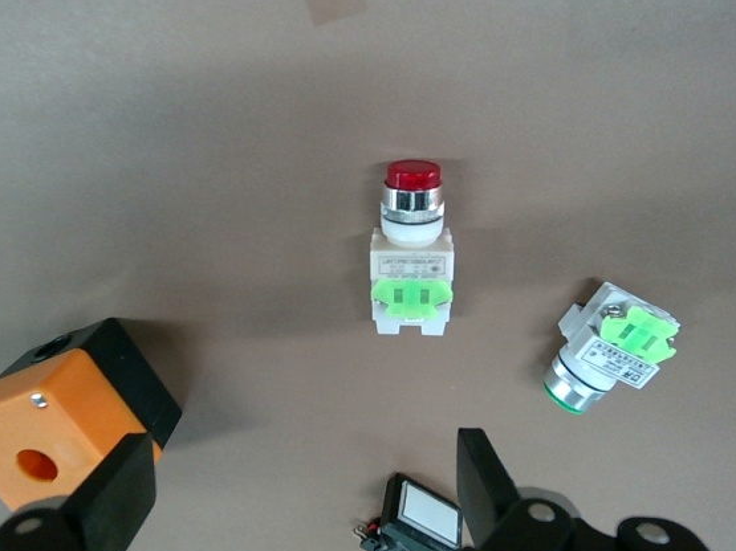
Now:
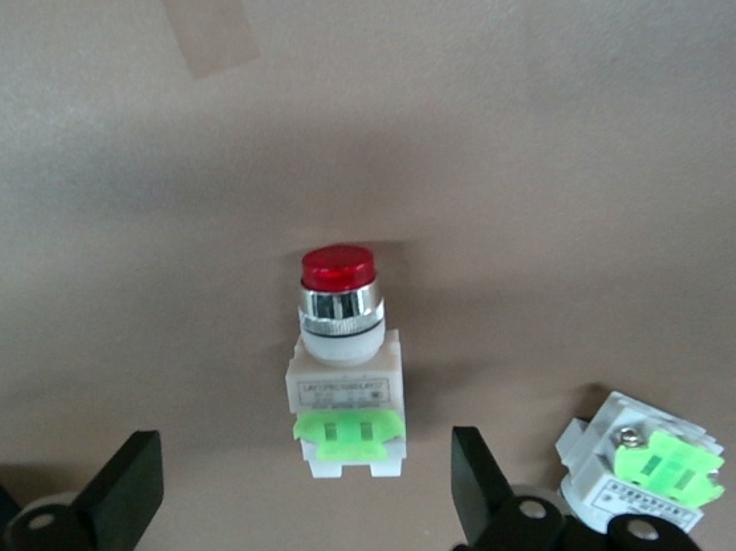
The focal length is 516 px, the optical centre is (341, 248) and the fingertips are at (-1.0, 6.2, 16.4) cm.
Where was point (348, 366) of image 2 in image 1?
[416, 247]
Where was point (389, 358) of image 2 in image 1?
[445, 244]
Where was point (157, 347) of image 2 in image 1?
[263, 232]
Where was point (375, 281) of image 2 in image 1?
[440, 187]
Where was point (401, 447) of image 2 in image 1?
[446, 312]
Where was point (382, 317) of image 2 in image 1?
[442, 214]
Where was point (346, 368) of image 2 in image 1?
[414, 249]
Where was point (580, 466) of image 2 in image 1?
[575, 334]
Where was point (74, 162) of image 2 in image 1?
[214, 84]
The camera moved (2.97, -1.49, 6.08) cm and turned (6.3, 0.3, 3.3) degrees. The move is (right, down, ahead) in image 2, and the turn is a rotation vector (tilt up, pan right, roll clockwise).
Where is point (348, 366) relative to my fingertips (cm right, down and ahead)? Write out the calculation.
Match in image 1: (416, 247)
Lens distortion: small
Corrected for the turn = (416, 247) rotated by (-6.3, -0.3, -3.3) degrees = (415, 300)
Shift in x = 415 - 348 = 67 px
Pixels from centre = 415 - 341 = 74 px
Depth = (focal length * move right - pixels from centre * move ahead) / shift = (516 * 2.97 - 74 * 6.08) / 67 = (1532.52 - 449.92) / 67 = 1082.6 / 67 = 16.2 cm
Right of the camera = (x - centre x) * depth / focal length = (348 - 341) * 16.2 / 516 = 0.2 cm
Down from the camera = (y - centre y) * depth / focal length = (366 - 248) * 16.2 / 516 = 3.7 cm
From the fingertips = (right, down, depth) - fingertips = (0.2, 3.7, 16.2) - (-1.0, 6.2, 16.4) = (1.2, -2.5, -0.2) cm
Would closing now pinch that exact spot? no
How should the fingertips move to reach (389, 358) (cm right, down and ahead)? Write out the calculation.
Match in image 1: (445, 244)
Lens distortion: small
Corrected for the turn = (445, 244) rotated by (-6.3, -0.3, -3.3) degrees = (444, 295)
Shift in y = 295 - 358 = -63 px
Pixels from centre = 295 - 248 = 47 px
Depth = (focal length * move down - pixels from centre * move ahead) / shift = (516 * (-1.49) - 47 * 6.08) / (-63) = (-768.84 - 285.76) / (-63) = -1054.6 / (-63) = 16.7 cm
Right of the camera = (x - centre x) * depth / focal length = (389 - 341) * 16.7 / 516 = 1.6 cm
Down from the camera = (y - centre y) * depth / focal length = (358 - 248) * 16.7 / 516 = 3.6 cm
From the fingertips = (right, down, depth) - fingertips = (1.6, 3.6, 16.7) - (-1.0, 6.2, 16.4) = (2.6, -2.6, 0.3) cm
Would closing now pinch that exact spot? no
